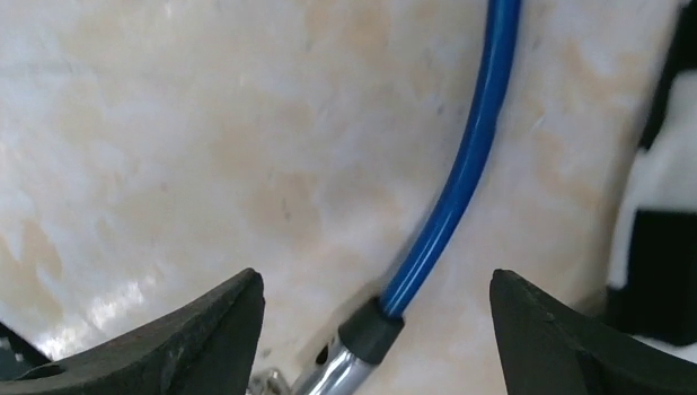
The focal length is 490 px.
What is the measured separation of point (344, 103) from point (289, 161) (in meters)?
0.033

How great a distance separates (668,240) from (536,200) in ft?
0.172

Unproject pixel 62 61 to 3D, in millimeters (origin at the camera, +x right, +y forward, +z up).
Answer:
(-102, 185, 49)

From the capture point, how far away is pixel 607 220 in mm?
205

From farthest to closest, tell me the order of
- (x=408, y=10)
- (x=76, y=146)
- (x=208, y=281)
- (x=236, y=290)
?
(x=208, y=281), (x=76, y=146), (x=408, y=10), (x=236, y=290)

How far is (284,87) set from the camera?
0.610 feet

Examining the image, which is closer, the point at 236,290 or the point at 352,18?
the point at 236,290

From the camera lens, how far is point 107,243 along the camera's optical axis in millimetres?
215

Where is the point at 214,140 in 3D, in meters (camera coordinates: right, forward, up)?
(-0.051, 0.195, 0.022)

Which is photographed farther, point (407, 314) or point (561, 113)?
point (407, 314)

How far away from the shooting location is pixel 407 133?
19.2cm

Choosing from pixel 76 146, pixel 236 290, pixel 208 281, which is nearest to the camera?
pixel 236 290

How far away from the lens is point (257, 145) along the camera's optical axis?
7.69 inches

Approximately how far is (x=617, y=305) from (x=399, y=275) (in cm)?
9.2

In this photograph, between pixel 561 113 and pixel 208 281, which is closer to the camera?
pixel 561 113

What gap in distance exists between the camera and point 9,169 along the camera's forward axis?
0.665 ft

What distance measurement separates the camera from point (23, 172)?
203 millimetres

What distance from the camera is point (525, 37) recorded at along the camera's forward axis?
0.575 feet

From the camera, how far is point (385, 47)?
0.586 ft

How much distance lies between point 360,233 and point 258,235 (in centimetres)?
4.3

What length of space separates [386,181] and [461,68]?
53mm

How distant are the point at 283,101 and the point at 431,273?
0.324ft

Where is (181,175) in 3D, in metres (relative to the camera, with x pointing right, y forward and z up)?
(-0.066, 0.202, 0.009)
